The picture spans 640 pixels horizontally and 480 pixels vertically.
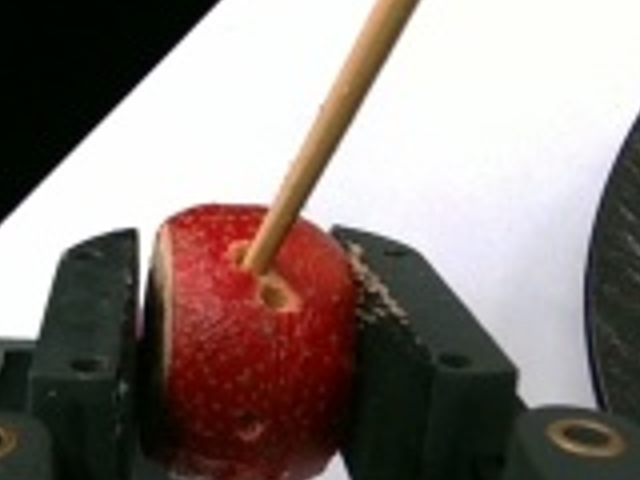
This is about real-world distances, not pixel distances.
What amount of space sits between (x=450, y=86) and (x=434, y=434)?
9.04 inches

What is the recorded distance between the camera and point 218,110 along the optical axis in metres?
0.395

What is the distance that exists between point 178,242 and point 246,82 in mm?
313

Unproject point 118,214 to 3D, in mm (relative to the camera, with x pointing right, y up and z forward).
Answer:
(-93, 12, 393)

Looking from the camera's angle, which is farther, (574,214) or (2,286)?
(2,286)

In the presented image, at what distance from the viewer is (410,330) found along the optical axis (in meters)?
0.083

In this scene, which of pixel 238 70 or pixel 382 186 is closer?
pixel 382 186

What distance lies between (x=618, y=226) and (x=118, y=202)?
266mm

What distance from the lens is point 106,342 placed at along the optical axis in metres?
0.077

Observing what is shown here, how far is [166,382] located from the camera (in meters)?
0.089

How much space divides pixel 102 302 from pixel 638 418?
0.106 m

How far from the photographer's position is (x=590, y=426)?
7.5cm

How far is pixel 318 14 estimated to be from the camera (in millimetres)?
394

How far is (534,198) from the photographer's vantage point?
9.37 inches

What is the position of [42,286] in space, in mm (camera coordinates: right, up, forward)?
(-131, -22, 395)

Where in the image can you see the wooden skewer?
(390,2)

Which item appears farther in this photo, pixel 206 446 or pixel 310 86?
pixel 310 86

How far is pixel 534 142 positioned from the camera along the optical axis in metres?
0.252
